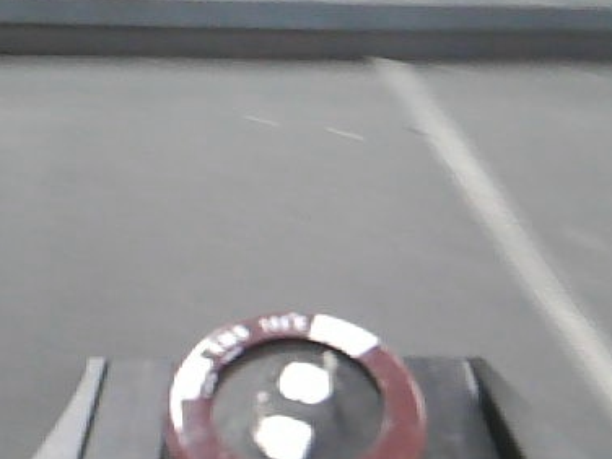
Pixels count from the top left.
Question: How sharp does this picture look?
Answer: The picture is rather blurry, with soft edges and lettering that is hard to read.

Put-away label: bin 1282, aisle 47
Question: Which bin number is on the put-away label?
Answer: Bin 1282

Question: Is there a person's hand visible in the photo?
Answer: No, none is visible.

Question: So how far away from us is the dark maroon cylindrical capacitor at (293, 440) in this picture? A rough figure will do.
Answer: ~95 mm.

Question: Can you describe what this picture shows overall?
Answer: A round object with a dark reddish rim and a shiny grey top sits at the bottom of the view, between what look like gripper fingers. Behind it is a mostly plain grey surface with a pale line running diagonally on the right. A darker band crosses the top of the picture.

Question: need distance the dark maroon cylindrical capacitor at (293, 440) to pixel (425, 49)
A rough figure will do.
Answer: ~1042 mm.

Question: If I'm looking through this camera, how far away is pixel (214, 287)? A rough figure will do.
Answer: ~631 mm.

